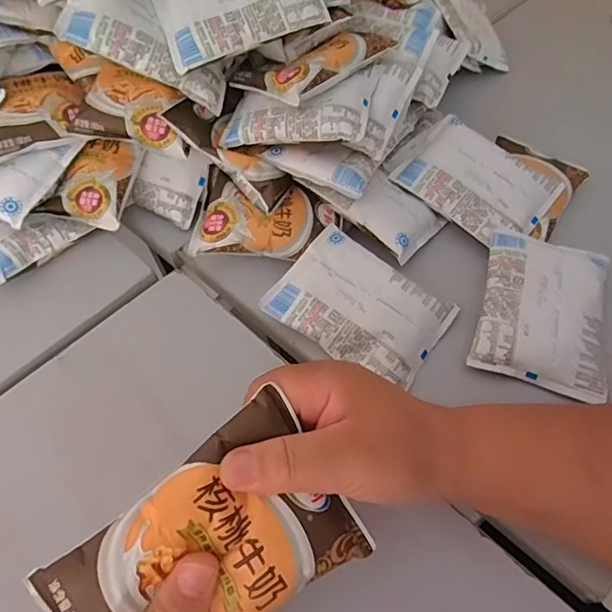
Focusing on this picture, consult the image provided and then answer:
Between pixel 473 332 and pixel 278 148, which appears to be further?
pixel 278 148

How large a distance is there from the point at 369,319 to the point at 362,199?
112 millimetres

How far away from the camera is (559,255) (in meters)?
0.39

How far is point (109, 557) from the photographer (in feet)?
0.72

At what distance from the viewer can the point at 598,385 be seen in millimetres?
347

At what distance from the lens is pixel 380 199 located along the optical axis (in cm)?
42.4

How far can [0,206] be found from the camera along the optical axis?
0.41m

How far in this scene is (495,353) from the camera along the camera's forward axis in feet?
1.18

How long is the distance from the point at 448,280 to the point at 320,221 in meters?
0.12

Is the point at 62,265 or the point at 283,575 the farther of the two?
the point at 62,265

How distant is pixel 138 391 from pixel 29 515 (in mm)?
93

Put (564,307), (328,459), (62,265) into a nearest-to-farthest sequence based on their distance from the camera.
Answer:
(328,459) → (564,307) → (62,265)

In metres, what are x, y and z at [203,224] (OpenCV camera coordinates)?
(-0.086, -0.070, 0.414)

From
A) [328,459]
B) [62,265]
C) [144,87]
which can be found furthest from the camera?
[62,265]

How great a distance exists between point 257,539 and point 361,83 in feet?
1.14

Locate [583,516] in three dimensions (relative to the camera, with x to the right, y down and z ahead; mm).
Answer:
(146, 109, 259)

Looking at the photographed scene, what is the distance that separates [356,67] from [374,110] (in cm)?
3.9

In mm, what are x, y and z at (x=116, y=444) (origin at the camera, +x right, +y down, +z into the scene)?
(-126, 91, 348)

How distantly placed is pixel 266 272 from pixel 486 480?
24.1cm

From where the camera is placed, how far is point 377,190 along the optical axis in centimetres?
42.7

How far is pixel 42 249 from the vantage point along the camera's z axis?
429 millimetres

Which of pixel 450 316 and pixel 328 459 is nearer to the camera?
pixel 328 459

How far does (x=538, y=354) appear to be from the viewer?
35.6cm
